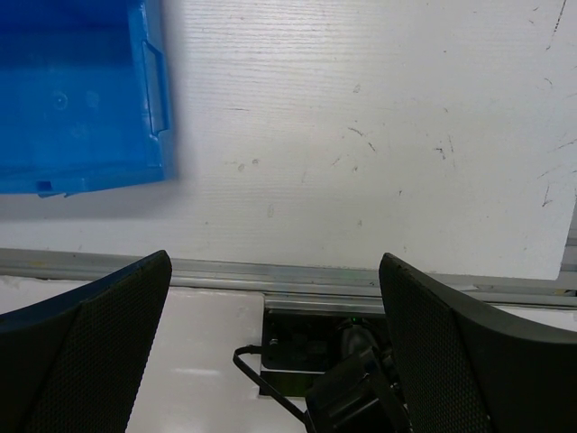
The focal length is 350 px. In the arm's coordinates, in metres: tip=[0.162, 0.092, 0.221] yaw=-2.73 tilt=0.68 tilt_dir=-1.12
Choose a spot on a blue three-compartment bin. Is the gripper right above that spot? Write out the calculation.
Blue three-compartment bin: pixel (85, 107)
Where the gripper would land: (288, 195)
Offset right in the image ≈ -0.198 m
Offset up in the image ≈ 0.084 m
Image right, in the arm's axes = (cos(yaw), sin(yaw)) = (cos(-2.73), sin(-2.73)) = (-0.916, -0.400)
Image up, in the arm's axes = (-sin(yaw), cos(yaw)) = (0.400, -0.916)
Move = offset right × image right + offset up × image up = -0.198 × (-0.916, -0.400) + 0.084 × (0.400, -0.916) = (0.215, 0.002) m
New position = tip + move = (0.162, 0.092) + (0.215, 0.002) = (0.377, 0.094) m
Length of the move = √(0.215² + 0.002²) = 0.215 m
Lined up (within 0.02 m)? 0.215 ≥ 0.02, so no
